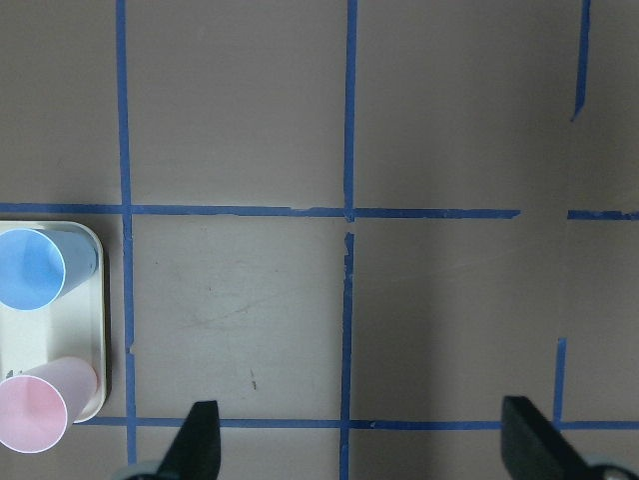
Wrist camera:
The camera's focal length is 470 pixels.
The surface at [556, 382] has a depth from the camera of 523 millimeters.
The surface at [165, 372] has a depth from the camera of 514 millimeters.
The surface at [111, 39] has a depth from the camera of 469 millimeters.
The surface at [99, 183] has a depth from the camera of 488 millimeters.
The surface at [418, 285] has a depth from the camera of 507 millimeters.
The surface at [119, 176] has a depth from the camera of 488 millimeters.
From where the picture was taken, the surface at [298, 380] is about 517 millimeters away.
The distance of the surface at [111, 39] from the surface at [165, 372] is about 353 millimeters.
